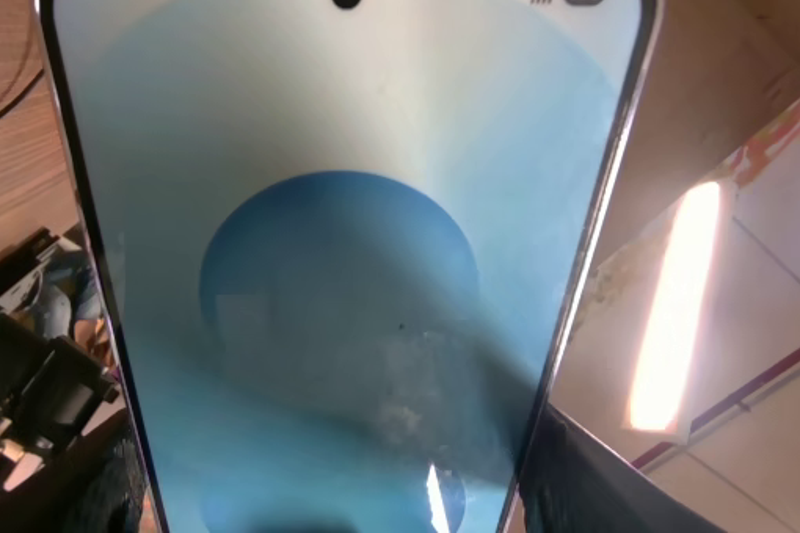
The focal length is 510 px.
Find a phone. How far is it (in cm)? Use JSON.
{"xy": [345, 127], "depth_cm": 6.6}
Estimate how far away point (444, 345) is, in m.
0.080
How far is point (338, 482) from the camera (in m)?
0.093
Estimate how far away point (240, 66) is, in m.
0.062
